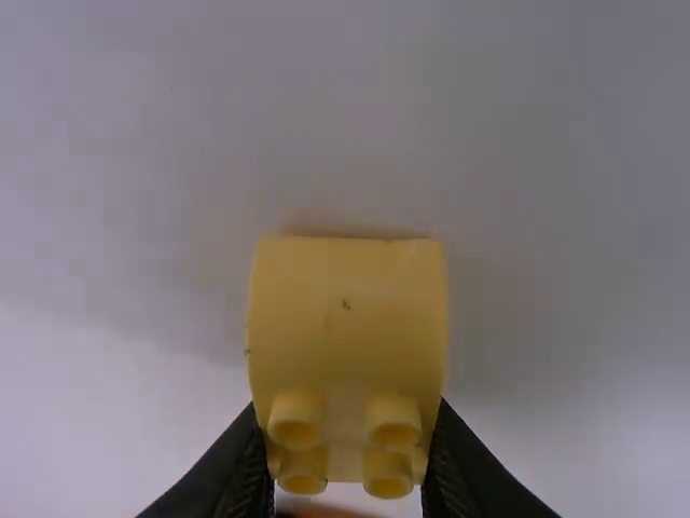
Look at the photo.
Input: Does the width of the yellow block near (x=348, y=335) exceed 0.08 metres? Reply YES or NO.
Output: NO
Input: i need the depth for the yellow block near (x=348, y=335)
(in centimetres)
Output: Its depth is about 6.9 centimetres.
